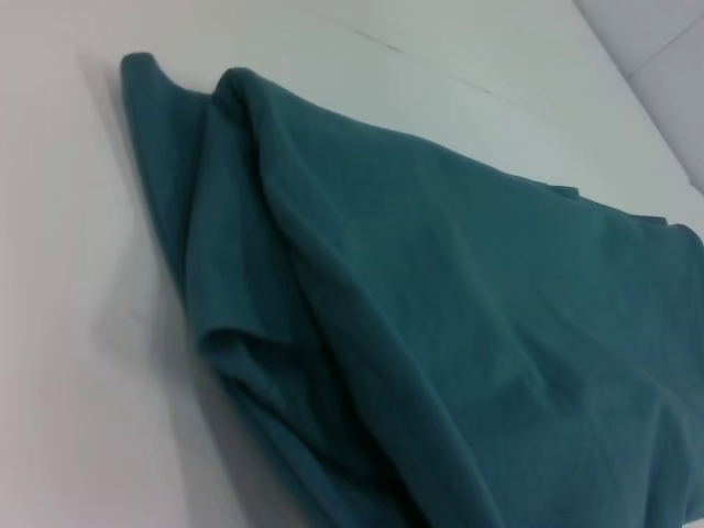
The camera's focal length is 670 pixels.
camera range to the point at column 463, row 212:
36.6 centimetres
distance camera to the point at column 483, row 100:
54.3 centimetres
direct distance the point at column 483, row 100–the point at column 463, row 212:
21.2 centimetres
the point at column 274, row 320 distance to camera:
24.4 centimetres
the point at column 459, row 353 distance from lens:
28.9 centimetres
